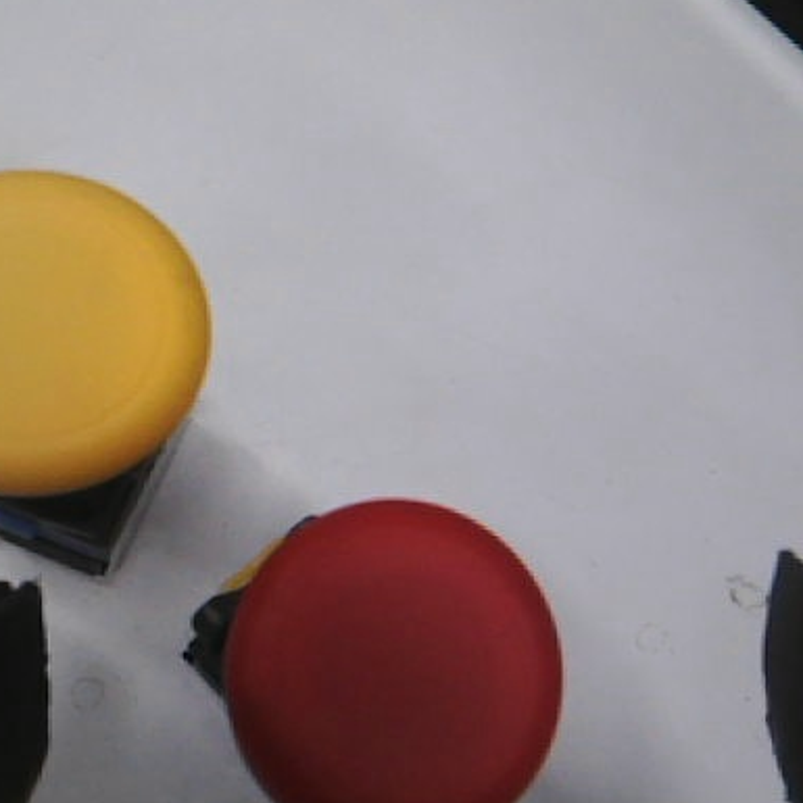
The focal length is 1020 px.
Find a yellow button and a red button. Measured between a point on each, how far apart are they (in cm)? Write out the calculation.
Yellow button: at (32, 313), depth: about 11.5 cm
Red button: at (393, 662), depth: about 11.4 cm
Gap across the image: about 5.6 cm
Depth gap = 11.5 - 11.4 = 0.1 cm
Total distance = sqrt(gap across the image^2 + depth gap^2) = sqrt(5.6^2 + 0.1^2) = 5.6 cm
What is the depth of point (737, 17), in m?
0.250
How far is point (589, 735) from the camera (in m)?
0.193
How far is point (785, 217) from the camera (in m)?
0.237
